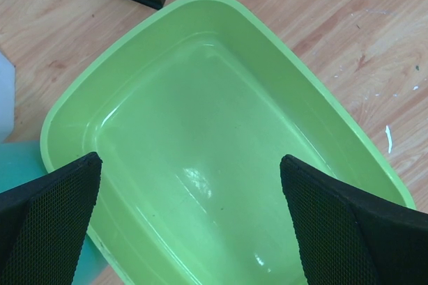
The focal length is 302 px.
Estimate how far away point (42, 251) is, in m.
0.091
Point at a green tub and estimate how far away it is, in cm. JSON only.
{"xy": [203, 90], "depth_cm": 39.1}
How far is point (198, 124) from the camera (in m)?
0.389
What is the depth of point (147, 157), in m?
0.393
